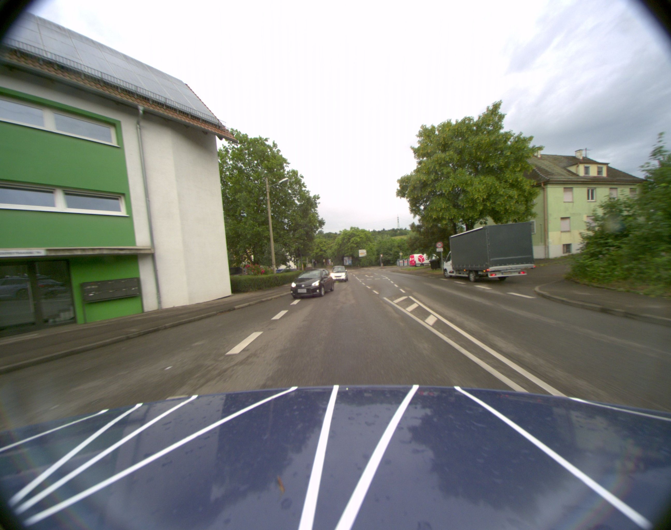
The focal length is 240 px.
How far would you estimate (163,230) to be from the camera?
34.3 feet

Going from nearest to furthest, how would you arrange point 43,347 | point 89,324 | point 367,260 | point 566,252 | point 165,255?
point 43,347, point 89,324, point 165,255, point 566,252, point 367,260

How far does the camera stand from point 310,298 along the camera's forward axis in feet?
41.2

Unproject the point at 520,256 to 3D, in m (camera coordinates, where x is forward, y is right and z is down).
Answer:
(12.45, 9.73, -0.58)

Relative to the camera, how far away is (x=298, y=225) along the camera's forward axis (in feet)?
88.0

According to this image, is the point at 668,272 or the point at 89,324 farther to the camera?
the point at 89,324

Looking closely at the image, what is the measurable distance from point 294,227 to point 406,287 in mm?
16078

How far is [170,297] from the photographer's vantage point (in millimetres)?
10612

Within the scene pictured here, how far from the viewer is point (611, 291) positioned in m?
8.52

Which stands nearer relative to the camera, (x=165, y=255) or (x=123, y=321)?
(x=123, y=321)

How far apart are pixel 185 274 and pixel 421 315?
34.6ft

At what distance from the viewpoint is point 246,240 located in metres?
24.8

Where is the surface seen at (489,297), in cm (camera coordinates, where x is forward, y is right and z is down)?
(991, 643, 128)

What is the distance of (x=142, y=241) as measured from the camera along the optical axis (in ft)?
32.4

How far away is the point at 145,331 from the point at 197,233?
6197 millimetres

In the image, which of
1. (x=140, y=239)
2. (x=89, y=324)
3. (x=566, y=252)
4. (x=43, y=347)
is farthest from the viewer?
(x=566, y=252)

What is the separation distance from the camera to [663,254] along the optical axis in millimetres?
6884

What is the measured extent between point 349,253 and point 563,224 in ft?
148

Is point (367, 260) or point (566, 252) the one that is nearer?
point (566, 252)

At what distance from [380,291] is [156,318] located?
35.3ft

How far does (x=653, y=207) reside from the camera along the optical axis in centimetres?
742

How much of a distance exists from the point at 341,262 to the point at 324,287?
6697 centimetres

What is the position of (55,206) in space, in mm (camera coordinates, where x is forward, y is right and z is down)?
(9771, -11675, -2541)
